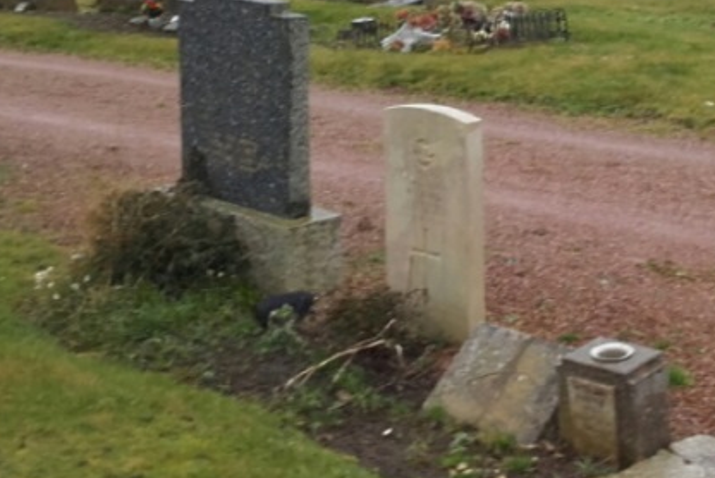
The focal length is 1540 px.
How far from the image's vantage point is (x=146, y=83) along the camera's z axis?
52.9 feet

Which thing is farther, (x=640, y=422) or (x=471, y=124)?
(x=471, y=124)

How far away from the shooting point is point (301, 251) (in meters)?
8.74

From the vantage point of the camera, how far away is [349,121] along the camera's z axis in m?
13.9

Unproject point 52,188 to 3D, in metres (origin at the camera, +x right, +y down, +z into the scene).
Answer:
(-2.27, -0.39, 11.92)

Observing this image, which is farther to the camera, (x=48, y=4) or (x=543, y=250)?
(x=48, y=4)

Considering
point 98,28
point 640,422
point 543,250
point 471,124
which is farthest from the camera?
point 98,28

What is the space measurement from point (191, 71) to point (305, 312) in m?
1.81

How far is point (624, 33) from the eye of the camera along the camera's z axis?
56.6ft

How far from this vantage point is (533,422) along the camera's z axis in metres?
7.00

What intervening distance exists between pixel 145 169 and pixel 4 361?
4488mm

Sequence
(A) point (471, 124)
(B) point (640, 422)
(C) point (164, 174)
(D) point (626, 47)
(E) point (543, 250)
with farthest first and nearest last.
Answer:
(D) point (626, 47) → (C) point (164, 174) → (E) point (543, 250) → (A) point (471, 124) → (B) point (640, 422)

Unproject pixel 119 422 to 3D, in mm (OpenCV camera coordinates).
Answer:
(-1058, 817, 7200)

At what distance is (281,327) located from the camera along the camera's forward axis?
822 cm

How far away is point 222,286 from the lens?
888cm

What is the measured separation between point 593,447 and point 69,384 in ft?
8.36

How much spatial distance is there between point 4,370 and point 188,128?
2186 mm

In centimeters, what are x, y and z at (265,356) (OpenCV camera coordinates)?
(-46, 60, 807)

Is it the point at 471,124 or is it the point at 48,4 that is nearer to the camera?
the point at 471,124

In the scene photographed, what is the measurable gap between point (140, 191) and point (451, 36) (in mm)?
8224

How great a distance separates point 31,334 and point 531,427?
291 cm

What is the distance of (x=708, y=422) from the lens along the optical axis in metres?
7.18

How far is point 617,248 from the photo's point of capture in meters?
9.90
